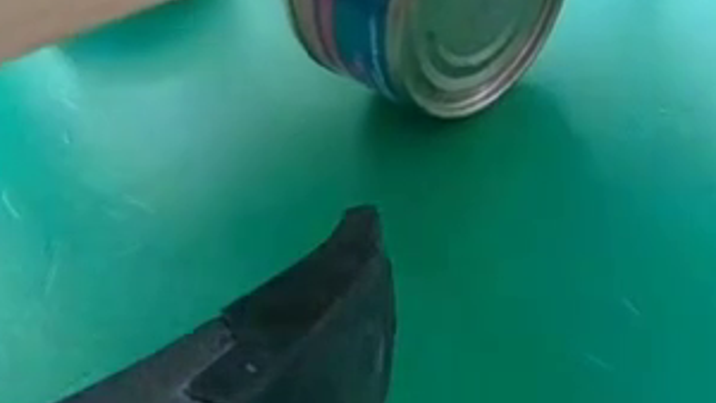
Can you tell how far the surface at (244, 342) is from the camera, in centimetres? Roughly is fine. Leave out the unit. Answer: 7
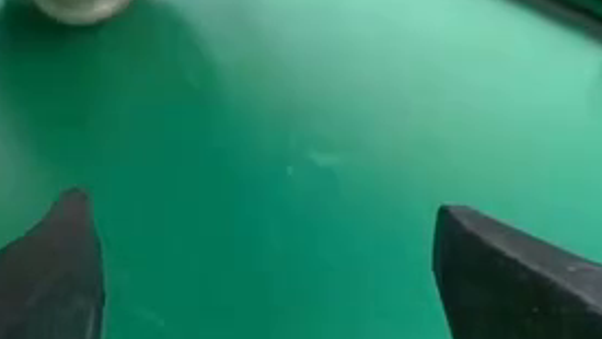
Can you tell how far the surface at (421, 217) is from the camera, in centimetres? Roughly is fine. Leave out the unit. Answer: 19
